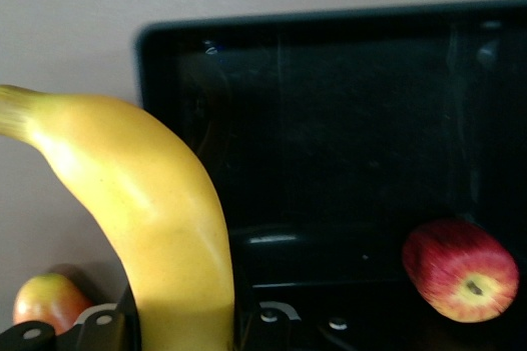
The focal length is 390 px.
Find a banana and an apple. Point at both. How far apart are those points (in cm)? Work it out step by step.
Banana: at (147, 191), depth: about 10.9 cm
Apple: at (459, 268), depth: about 28.6 cm
Difference across the image: about 21.6 cm
Depth difference = 28.6 - 10.9 = 17.7 cm
Distance = sqrt(difference across the image^2 + depth difference^2) = sqrt(21.6^2 + 17.7^2) = 27.9 cm
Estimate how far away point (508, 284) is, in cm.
28.6
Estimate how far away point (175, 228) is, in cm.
11.0
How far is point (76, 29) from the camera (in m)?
0.288
